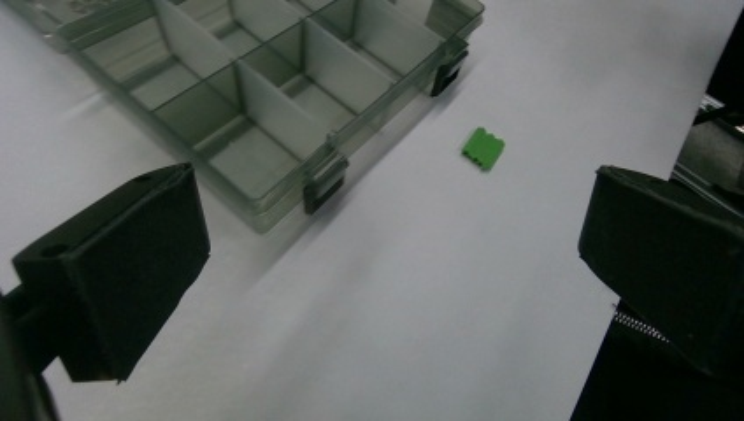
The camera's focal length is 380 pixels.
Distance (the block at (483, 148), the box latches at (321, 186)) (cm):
11.2
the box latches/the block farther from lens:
block
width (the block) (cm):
2.2
